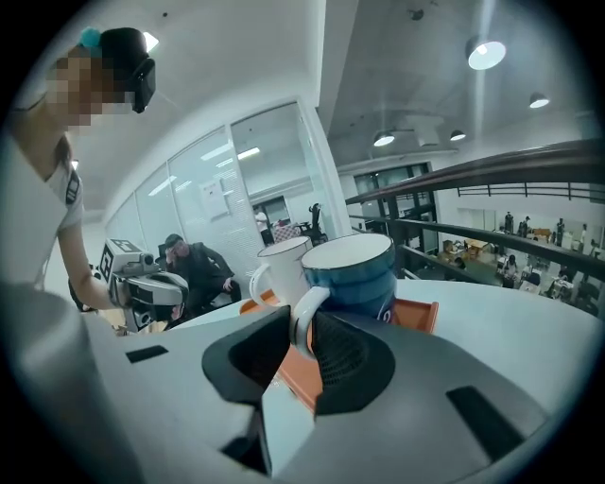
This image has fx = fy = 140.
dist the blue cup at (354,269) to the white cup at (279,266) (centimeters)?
Roughly 9.6 centimeters.
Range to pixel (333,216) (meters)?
Roughly 1.536 meters.
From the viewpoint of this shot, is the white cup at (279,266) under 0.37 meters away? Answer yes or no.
Yes.
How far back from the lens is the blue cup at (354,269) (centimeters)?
Roughly 8.8 centimeters.
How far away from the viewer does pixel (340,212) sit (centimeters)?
Roughly 151.5 centimeters.
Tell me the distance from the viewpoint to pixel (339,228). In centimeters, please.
Roughly 155.1 centimeters.
